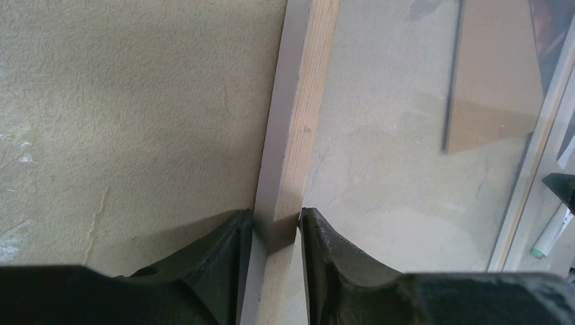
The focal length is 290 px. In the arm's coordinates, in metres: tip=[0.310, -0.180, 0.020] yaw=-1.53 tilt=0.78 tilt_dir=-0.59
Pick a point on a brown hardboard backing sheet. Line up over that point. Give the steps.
Brown hardboard backing sheet: pixel (496, 91)
Where the gripper would land: (276, 214)
Offset right in the picture ≈ 0.221 m
Offset up in the picture ≈ 0.066 m
Picture right, in the arm's axes = (cos(yaw), sin(yaw)) = (cos(-1.53), sin(-1.53)) = (0.041, -0.999)
Picture up, in the arm's axes = (-sin(yaw), cos(yaw)) = (0.999, 0.041)
Move = offset right × picture right + offset up × picture up = 0.221 × (0.041, -0.999) + 0.066 × (0.999, 0.041) = (0.075, -0.218) m
Target = tip + move = (0.310, -0.180) + (0.075, -0.218) = (0.385, -0.398) m
Distance to move = √(0.075² + (-0.218)²) = 0.231 m
Already lined up (within 0.02 m)? 0.231 ≥ 0.02, so no
